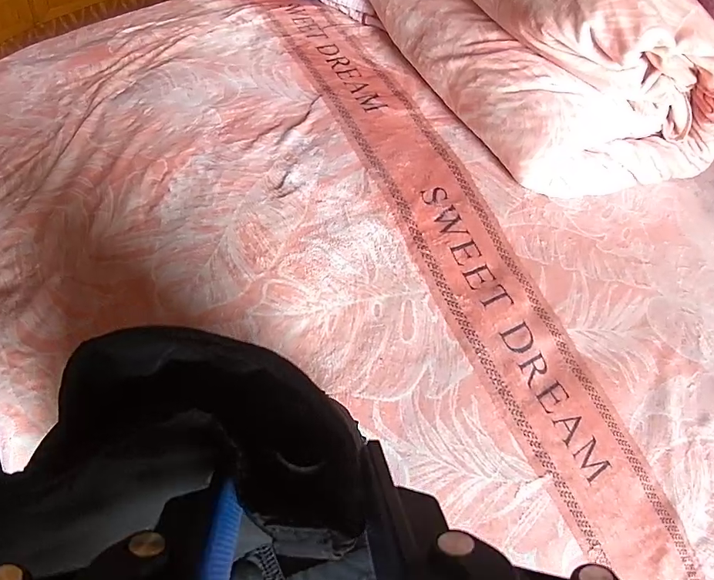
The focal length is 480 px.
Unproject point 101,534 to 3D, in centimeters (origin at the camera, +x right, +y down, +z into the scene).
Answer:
(-6.0, 5.8, 9.1)

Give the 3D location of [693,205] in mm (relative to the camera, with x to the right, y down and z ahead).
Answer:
(658, -181, 744)

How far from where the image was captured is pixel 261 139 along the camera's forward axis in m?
0.63

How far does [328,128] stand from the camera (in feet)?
2.15

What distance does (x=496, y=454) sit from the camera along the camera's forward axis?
446mm

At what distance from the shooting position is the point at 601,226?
652 mm

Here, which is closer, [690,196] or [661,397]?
[661,397]

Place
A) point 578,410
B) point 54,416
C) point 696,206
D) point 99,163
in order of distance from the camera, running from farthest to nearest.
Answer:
point 696,206, point 99,163, point 578,410, point 54,416

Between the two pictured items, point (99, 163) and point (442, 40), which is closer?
point (99, 163)

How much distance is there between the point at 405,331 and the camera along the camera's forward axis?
504mm

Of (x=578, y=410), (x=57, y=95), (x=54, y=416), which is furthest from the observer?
(x=57, y=95)

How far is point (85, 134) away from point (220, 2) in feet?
1.62

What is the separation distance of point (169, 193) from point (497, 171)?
45.5 centimetres

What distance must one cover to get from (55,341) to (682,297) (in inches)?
33.28

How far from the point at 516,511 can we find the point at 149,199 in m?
0.55

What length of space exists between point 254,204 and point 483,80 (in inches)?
14.91

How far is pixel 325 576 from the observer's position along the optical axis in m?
0.32

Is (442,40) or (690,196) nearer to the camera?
(442,40)

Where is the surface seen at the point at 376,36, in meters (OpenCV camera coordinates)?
(0.049, -0.485, 0.817)

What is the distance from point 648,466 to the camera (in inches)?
18.20

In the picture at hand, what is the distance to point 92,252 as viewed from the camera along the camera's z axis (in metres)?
0.50

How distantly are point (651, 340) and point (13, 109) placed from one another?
1.06 metres

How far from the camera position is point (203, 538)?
75mm
